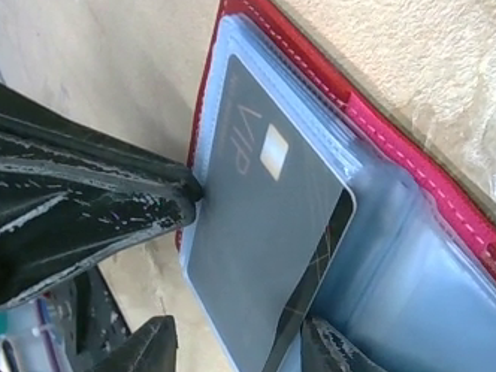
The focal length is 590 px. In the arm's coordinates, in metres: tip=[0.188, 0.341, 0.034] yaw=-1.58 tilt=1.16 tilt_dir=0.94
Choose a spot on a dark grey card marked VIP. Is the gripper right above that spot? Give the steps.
Dark grey card marked VIP: at (277, 212)
Spot straight below the gripper: (270, 321)
Error right in the picture ≈ 0.005 m
Error up in the picture ≈ 0.031 m
Picture right, in the arm's axes = (cos(yaw), sin(yaw)) = (cos(-1.58), sin(-1.58)) = (-0.009, -1.000)
Picture up, in the arm's axes = (-sin(yaw), cos(yaw)) = (1.000, -0.009)
Move = error right × picture right + error up × picture up = 0.005 × (-0.009, -1.000) + 0.031 × (1.000, -0.009) = (0.031, -0.005) m
Goal = tip + move = (0.188, 0.341) + (0.031, -0.005) = (0.219, 0.336) m
Distance to move = √(0.031² + (-0.005)²) = 0.031 m
Lined up (within 0.02 m)? 0.031 ≥ 0.02, so no
